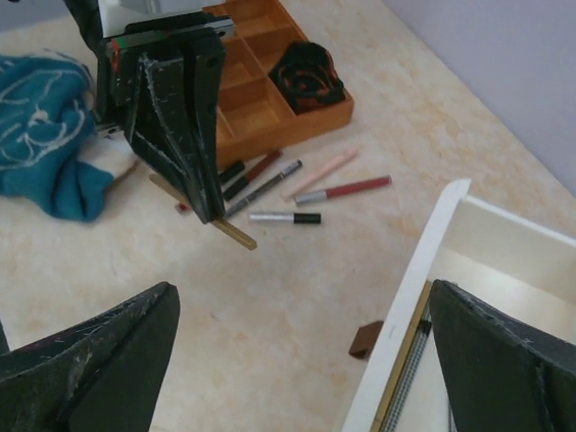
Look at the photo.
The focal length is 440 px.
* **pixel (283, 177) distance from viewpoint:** 58 centimetres
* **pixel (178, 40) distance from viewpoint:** 26 centimetres
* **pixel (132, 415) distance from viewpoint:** 11 centimetres
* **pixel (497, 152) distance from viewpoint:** 63 centimetres
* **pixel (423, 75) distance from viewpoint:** 70 centimetres
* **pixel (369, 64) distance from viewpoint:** 71 centimetres
